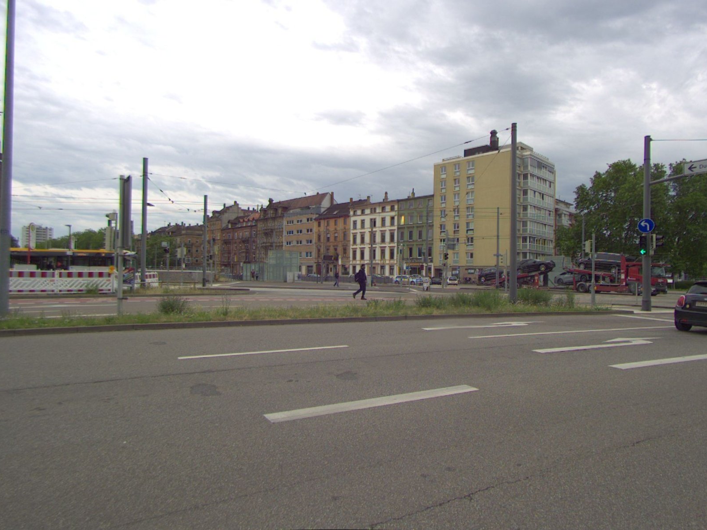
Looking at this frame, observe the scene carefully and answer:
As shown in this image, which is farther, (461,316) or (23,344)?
(461,316)

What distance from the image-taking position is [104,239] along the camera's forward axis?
82.4 ft

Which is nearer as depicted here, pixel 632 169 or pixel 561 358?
pixel 561 358

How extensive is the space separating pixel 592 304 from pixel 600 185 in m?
65.2

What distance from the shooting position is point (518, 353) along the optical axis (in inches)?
299

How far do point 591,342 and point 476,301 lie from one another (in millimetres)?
7914

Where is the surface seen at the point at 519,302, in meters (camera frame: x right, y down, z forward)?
(5.79, 1.26, 15.39)

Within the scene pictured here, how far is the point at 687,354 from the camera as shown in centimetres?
825

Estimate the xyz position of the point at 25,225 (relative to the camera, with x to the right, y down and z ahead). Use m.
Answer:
(-17.27, -1.97, 22.40)

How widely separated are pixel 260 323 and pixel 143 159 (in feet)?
58.3

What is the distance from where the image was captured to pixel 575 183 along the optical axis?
77.2m

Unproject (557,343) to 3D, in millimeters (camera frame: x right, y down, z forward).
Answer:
(4092, 1517, 8863)

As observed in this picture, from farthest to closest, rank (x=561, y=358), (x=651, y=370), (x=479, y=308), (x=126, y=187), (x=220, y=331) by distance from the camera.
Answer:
(x=479, y=308), (x=126, y=187), (x=220, y=331), (x=561, y=358), (x=651, y=370)

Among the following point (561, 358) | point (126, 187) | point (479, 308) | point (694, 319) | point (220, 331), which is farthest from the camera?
point (479, 308)

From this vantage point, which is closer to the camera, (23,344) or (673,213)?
(23,344)

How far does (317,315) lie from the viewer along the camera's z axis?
11.1 m

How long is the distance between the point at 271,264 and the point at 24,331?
172 feet

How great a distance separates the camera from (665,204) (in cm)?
7304

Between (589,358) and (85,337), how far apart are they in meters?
8.86

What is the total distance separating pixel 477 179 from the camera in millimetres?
79968

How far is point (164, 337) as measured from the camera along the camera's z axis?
314 inches

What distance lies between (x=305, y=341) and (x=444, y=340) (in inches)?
109

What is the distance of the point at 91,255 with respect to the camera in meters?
38.2
